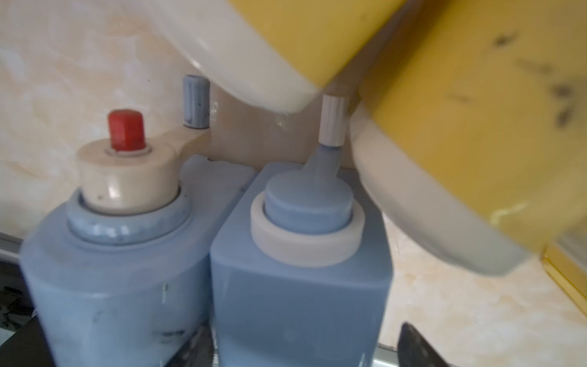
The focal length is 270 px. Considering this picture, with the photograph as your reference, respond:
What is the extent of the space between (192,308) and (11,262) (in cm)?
22.0

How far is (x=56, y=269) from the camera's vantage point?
0.070 m

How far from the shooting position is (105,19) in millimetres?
133

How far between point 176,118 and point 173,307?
98 millimetres

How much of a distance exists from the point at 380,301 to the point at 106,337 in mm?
74

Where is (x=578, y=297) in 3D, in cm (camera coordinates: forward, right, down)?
(11.3, 13.0, 4.9)

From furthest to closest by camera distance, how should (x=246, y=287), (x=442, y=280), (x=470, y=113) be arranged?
(x=442, y=280)
(x=246, y=287)
(x=470, y=113)

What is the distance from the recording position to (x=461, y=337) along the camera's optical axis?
0.541ft

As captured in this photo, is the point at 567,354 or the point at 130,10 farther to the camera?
the point at 567,354

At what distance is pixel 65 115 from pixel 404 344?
20.1cm

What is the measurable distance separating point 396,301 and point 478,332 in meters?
0.056

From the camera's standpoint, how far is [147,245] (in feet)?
0.254

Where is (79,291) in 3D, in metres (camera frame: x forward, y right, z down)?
(0.068, -0.053, 0.025)

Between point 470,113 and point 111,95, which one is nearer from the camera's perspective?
point 470,113

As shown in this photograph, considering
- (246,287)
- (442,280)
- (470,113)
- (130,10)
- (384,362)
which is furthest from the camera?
(384,362)

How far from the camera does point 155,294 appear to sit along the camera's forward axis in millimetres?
73

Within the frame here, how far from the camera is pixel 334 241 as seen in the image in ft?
0.228

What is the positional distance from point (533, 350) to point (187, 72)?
0.255m

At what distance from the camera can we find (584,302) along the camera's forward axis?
11.0 cm

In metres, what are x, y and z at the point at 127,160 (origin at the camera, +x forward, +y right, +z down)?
(0.077, -0.046, -0.006)

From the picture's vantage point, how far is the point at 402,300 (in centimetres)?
16.3

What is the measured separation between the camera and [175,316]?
79 mm

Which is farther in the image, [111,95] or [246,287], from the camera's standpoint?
[111,95]
